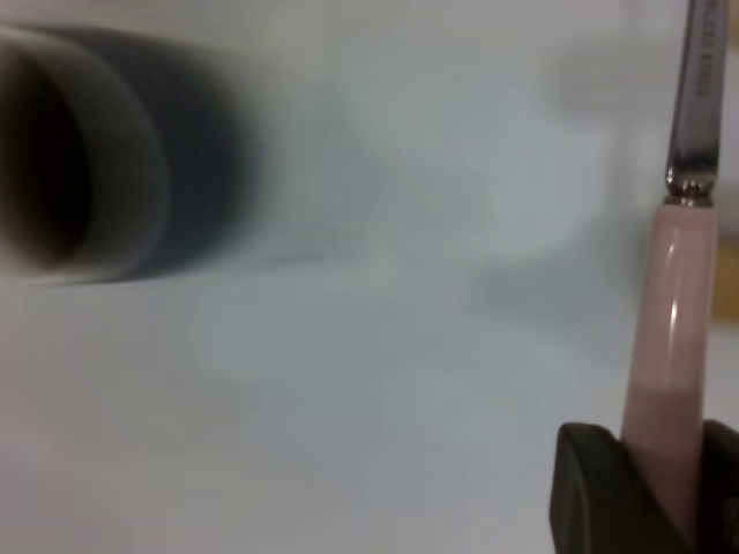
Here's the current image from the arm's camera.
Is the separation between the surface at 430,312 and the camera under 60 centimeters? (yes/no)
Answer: Yes
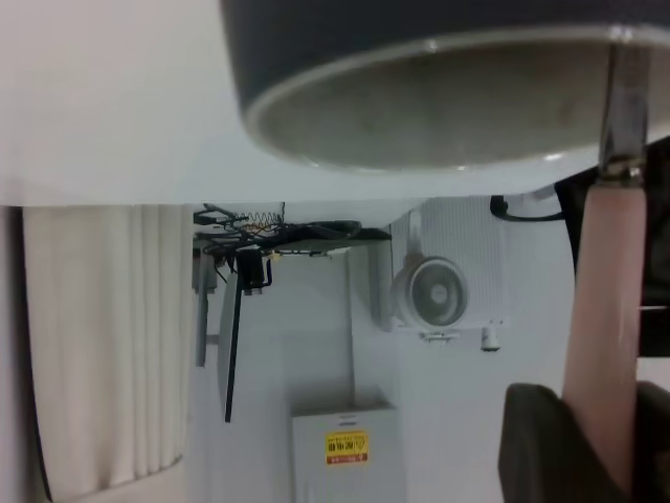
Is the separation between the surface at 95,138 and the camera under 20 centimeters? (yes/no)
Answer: No
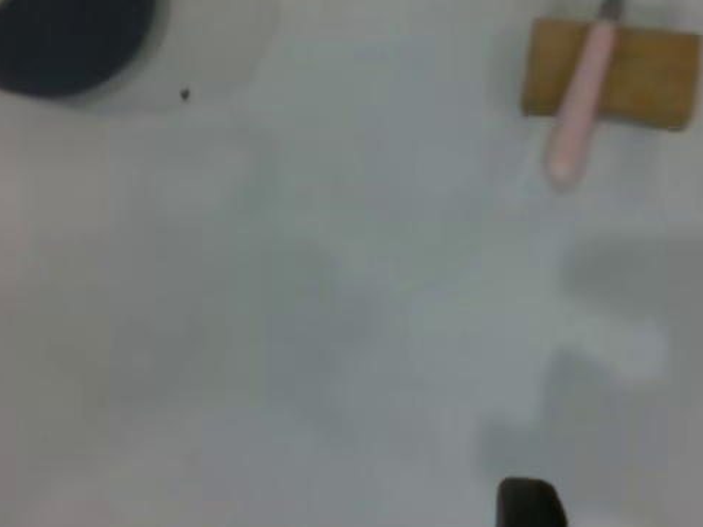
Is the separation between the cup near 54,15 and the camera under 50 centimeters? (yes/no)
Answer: Yes
